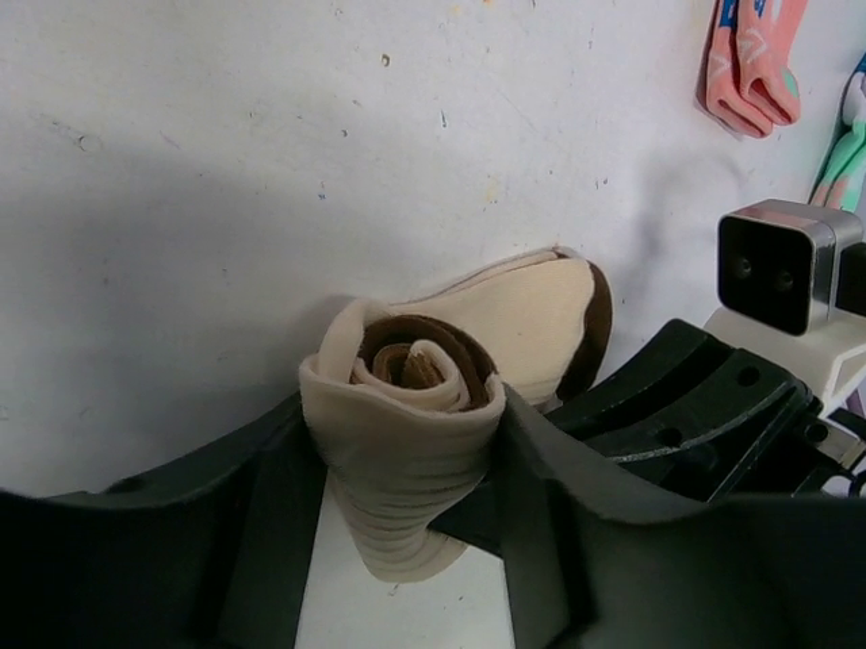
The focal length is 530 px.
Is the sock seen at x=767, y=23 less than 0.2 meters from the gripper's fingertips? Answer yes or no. No
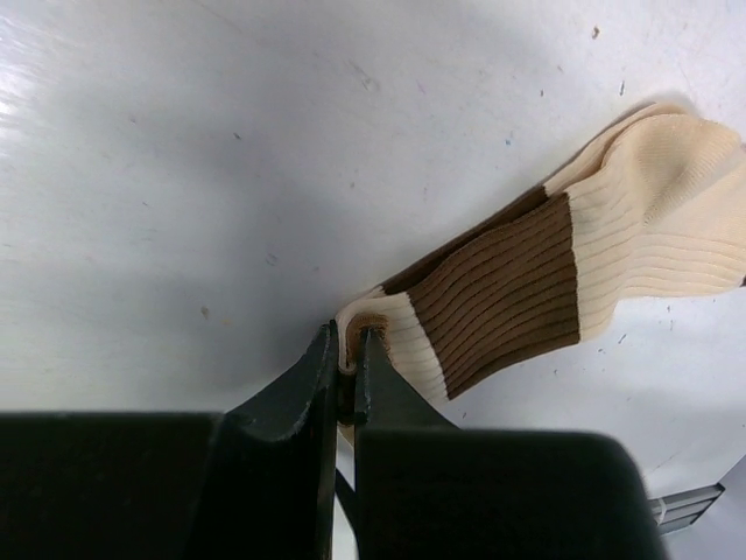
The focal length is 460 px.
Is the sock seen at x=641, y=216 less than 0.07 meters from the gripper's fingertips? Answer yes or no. No
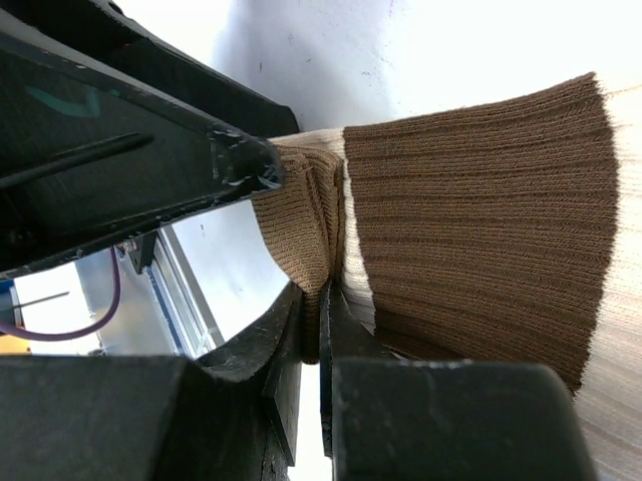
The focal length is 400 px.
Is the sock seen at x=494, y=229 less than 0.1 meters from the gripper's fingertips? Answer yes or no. Yes
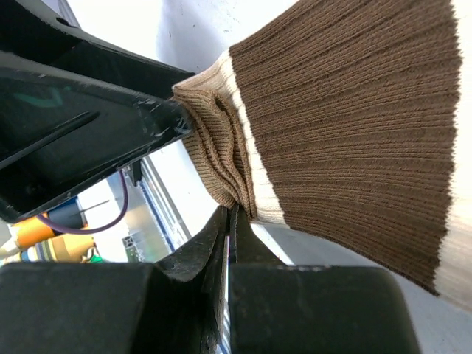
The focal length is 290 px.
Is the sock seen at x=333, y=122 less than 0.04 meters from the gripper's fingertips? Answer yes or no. No
